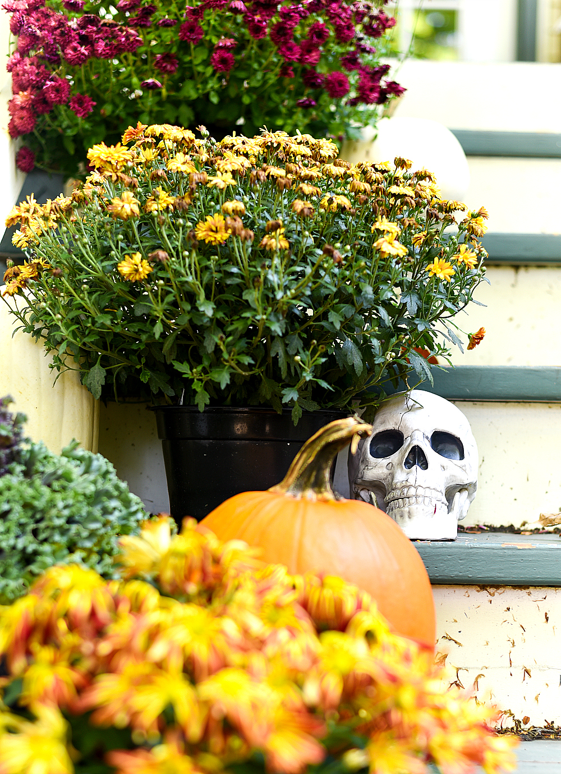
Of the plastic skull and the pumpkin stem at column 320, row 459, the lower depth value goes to the pumpkin stem.
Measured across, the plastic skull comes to 15.9 centimeters.
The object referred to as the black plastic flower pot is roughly 21.6 centimeters long.
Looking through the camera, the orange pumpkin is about 84.9 centimeters away.
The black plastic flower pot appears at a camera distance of 105.9 centimeters.
